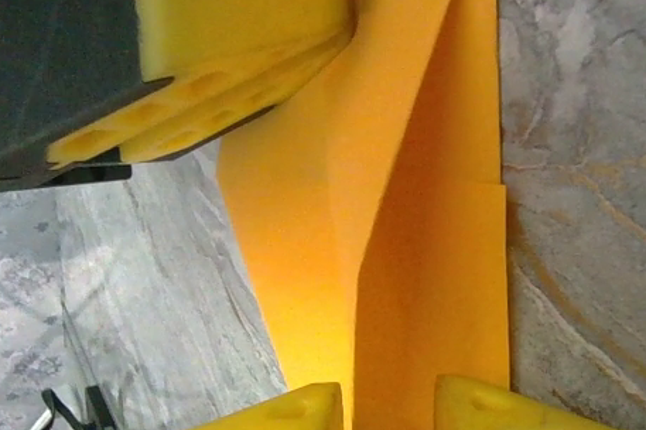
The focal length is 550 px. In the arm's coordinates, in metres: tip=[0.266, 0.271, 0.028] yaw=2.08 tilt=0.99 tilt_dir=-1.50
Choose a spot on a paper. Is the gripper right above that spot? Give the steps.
Paper: pixel (426, 268)
Going straight down, the gripper lands at: (436, 390)
Gap right in the image ≈ -0.003 m
Gap up in the image ≈ 0.022 m
Image right, in the arm's axes = (cos(yaw), sin(yaw)) = (cos(2.08), sin(2.08)) = (-0.487, 0.873)
Image up, in the arm's axes = (-sin(yaw), cos(yaw)) = (-0.873, -0.487)
Move = gap right × image right + gap up × image up = -0.003 × (-0.487, 0.873) + 0.022 × (-0.873, -0.487) = (-0.018, -0.013) m
Goal = tip + move = (0.266, 0.271) + (-0.018, -0.013) = (0.248, 0.258) m
Distance to move = √((-0.018)² + (-0.013)²) = 0.022 m
Lined up (within 0.02 m)? 0.022 ≥ 0.02, so no
